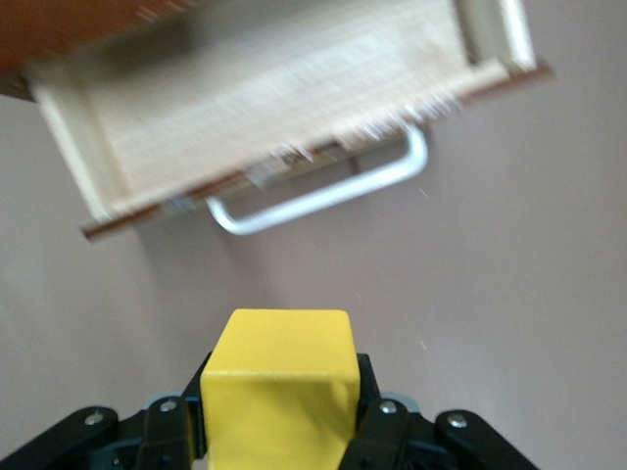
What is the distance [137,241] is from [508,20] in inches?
16.48

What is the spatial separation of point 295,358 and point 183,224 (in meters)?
0.354

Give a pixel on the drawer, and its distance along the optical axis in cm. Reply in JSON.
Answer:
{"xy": [283, 108], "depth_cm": 30.0}

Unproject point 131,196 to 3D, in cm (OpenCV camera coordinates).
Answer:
(-15.1, -3.3, 30.9)

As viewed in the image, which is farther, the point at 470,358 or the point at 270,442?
the point at 470,358

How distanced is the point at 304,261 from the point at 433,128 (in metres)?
0.213

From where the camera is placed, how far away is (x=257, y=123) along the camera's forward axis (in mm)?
302

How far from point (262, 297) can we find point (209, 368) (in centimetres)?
34.1

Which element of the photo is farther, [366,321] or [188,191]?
[366,321]

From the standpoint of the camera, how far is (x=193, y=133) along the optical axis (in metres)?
0.303

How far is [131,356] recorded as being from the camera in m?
0.470

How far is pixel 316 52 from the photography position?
0.960ft

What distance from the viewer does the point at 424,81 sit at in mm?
298

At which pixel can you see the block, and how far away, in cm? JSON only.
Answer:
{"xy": [281, 387], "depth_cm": 11.7}

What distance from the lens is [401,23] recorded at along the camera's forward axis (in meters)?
0.290

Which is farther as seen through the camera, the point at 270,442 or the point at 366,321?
the point at 366,321

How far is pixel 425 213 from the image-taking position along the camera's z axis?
44.5cm

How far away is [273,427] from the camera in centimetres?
11.9

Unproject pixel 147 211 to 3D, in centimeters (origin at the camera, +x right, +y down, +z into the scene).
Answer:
(-11.9, -1.7, 26.6)
